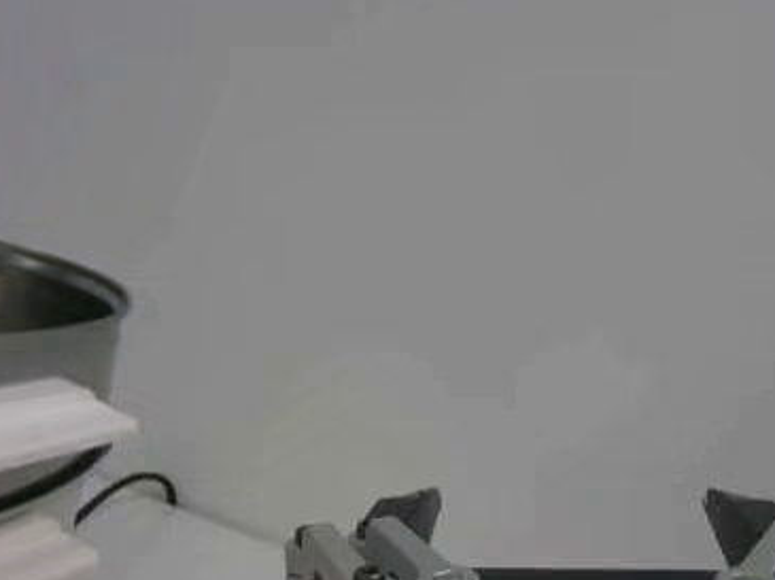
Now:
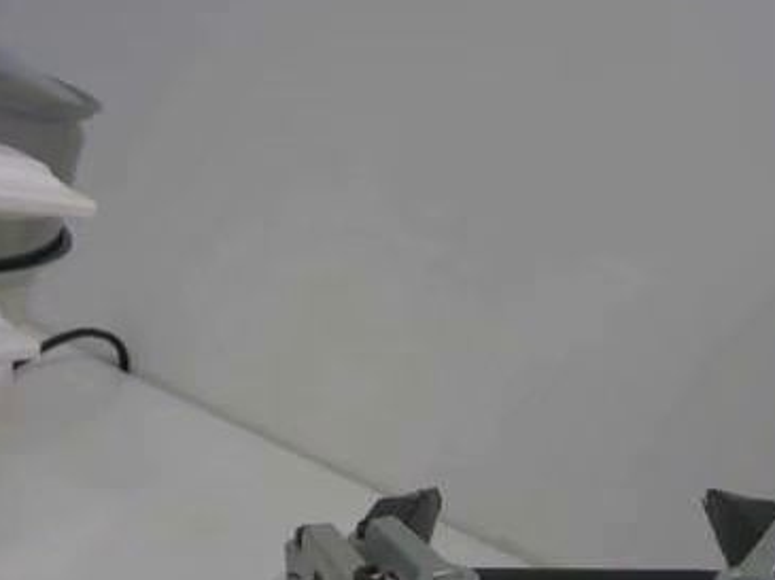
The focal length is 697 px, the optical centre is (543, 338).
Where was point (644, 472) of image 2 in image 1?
[683, 559]
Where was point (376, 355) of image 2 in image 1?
[410, 469]
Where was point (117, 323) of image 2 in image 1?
[168, 463]
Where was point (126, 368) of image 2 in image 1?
[174, 503]
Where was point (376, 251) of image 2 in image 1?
[399, 369]
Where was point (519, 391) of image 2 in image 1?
[551, 491]
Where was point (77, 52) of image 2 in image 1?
[101, 209]
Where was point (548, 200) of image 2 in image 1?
[558, 305]
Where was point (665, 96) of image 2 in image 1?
[658, 195]
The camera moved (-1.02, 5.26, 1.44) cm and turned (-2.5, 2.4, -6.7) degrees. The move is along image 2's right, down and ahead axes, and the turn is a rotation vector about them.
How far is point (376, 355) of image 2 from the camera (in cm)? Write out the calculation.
In image 1: (410, 469)
Lens distortion: small
Without the rotation = (410, 469) rotated by (2.5, -2.4, 6.7) degrees = (368, 421)
Parallax in y = 421 - 355 = 66 px
Pixels from centre = 421 - 338 = 83 px
Depth = (focal length × move down - pixels from centre × move ahead) / parallax = (697 × 5.26 - 83 × 1.44) / 66 = (3666.22 - 119.52) / 66 = 3546.7 / 66 = 53.7 cm
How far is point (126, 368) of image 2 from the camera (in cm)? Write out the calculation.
In image 1: (174, 503)
Lens distortion: small
Without the rotation = (174, 503) rotated by (2.5, -2.4, 6.7) degrees = (124, 428)
Parallax in y = 428 - 368 = 60 px
Pixels from centre = 428 - 338 = 90 px
Depth = (focal length × move down - pixels from centre × move ahead) / parallax = (697 × 5.26 - 90 × 1.44) / 60 = (3666.22 - 129.6) / 60 = 3536.62 / 60 = 58.9 cm
